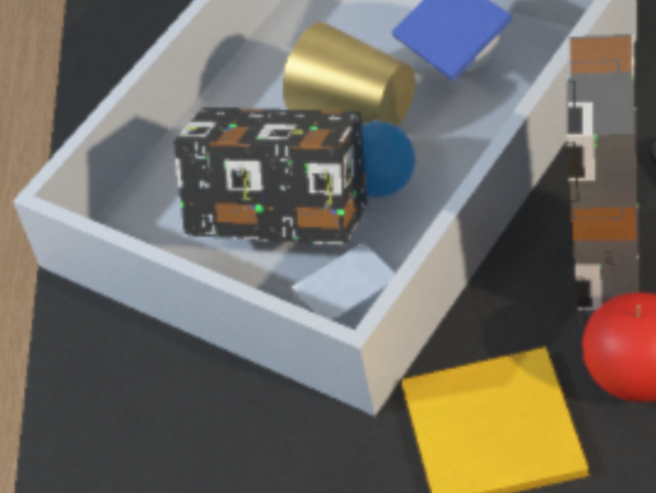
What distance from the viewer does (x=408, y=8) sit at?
142.5cm

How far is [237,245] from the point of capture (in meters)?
1.283

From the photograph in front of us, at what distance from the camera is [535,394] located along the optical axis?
1.155 meters

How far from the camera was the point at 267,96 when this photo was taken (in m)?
1.382

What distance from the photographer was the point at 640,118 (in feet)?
4.304

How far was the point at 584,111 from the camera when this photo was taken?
106.5 cm

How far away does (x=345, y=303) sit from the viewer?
3.945 feet

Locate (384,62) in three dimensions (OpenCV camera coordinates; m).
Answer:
(0.042, -0.138, 1.292)

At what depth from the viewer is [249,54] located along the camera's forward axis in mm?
1417

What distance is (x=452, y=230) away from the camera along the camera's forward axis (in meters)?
1.179
